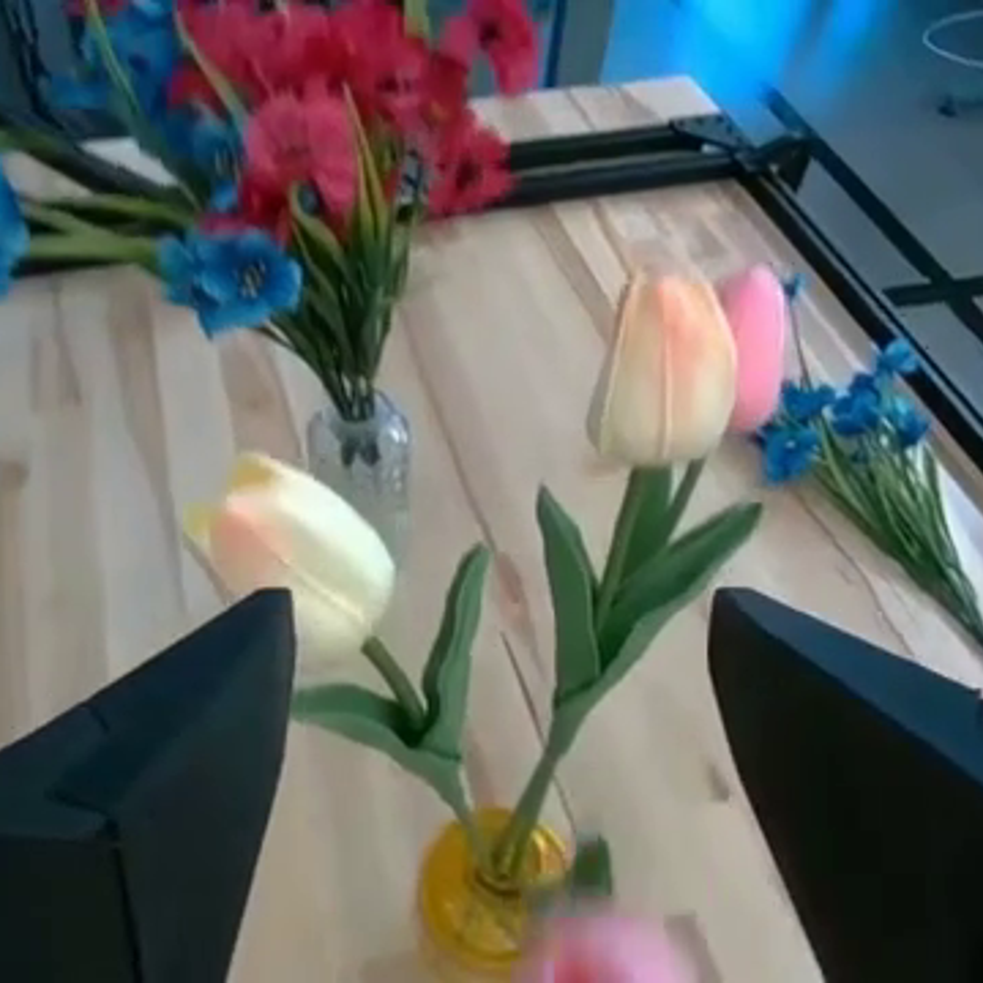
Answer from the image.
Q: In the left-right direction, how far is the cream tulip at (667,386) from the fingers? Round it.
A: Right 4 centimeters.
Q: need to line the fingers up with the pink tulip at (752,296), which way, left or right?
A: Right.
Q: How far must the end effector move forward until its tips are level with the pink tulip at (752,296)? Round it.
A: 14 centimeters.
